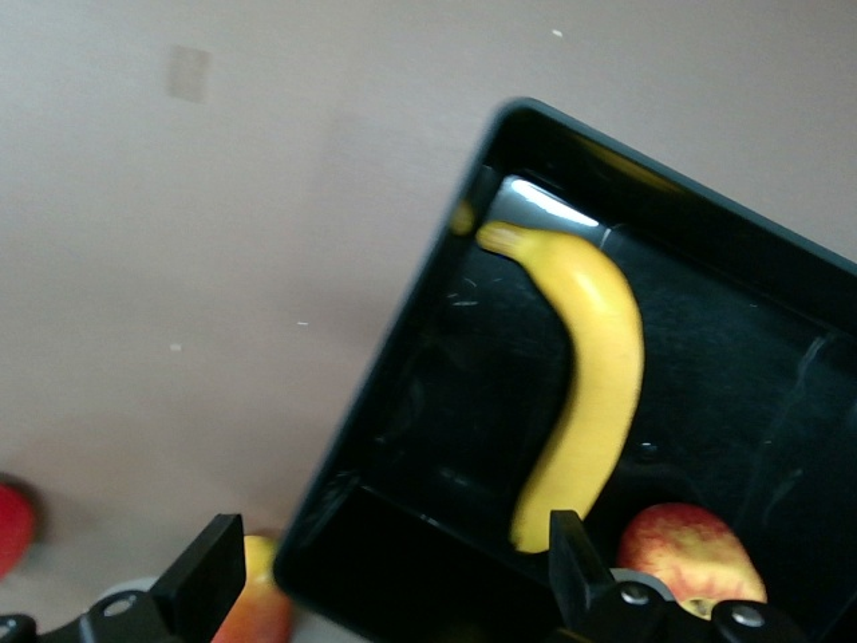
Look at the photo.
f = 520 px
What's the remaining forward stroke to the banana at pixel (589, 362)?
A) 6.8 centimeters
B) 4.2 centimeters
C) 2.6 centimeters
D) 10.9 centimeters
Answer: D) 10.9 centimeters
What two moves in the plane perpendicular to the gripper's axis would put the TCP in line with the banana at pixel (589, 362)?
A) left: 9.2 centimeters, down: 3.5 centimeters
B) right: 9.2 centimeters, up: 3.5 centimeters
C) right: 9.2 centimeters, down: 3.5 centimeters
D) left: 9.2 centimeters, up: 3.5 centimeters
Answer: B) right: 9.2 centimeters, up: 3.5 centimeters
